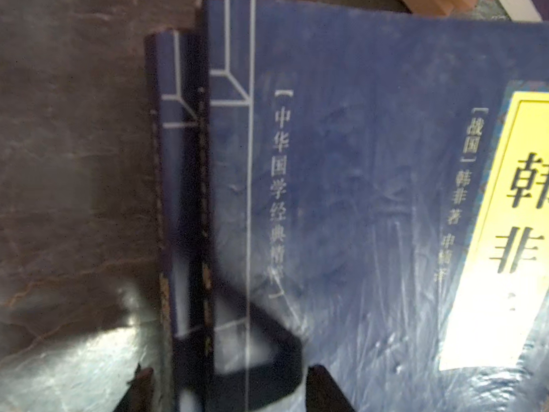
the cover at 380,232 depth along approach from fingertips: 2.2cm.
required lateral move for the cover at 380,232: Right.
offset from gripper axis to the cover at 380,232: Right: 4.3cm, up: 3.3cm.
